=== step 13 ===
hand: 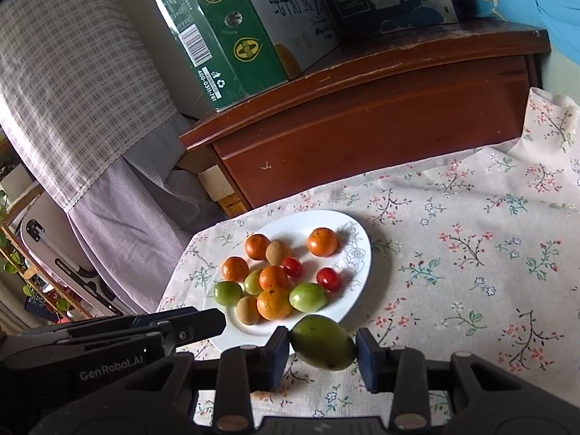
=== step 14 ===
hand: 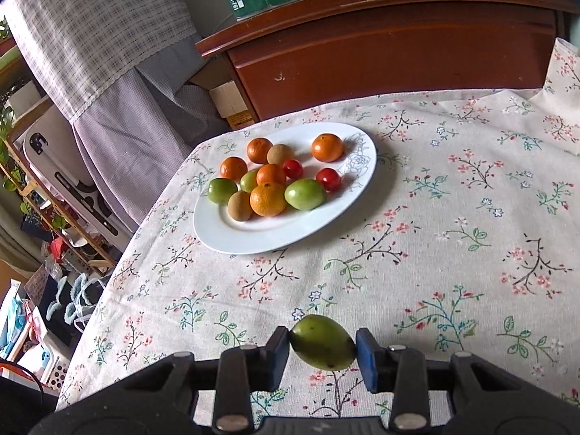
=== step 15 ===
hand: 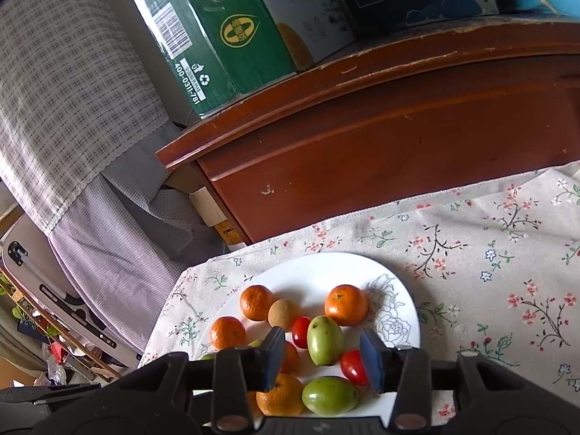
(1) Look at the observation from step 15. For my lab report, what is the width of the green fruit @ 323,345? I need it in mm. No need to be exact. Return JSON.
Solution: {"value_mm": 27}
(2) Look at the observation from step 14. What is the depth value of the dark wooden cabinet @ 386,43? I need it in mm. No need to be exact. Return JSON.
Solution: {"value_mm": 288}
